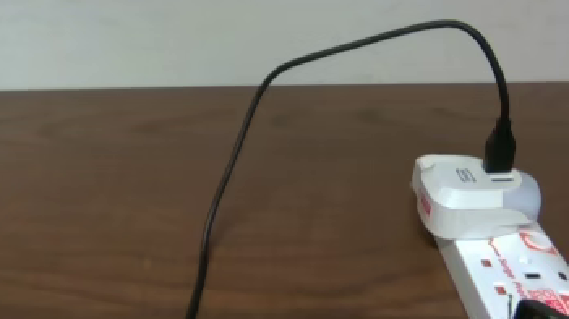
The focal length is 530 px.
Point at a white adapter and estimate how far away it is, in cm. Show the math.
Position in the image: (474, 204)
Edge pixels: (417, 197), (540, 197)
Span in the image = 540 − 417 = 123 px
Real span ≈ 7.4 cm
Distance = focal length × real span ÷ span in the image = 530 × 7.4 ÷ 123 = 31.9 cm
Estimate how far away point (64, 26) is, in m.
0.594
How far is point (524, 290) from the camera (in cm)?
29.2
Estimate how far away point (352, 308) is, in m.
0.314
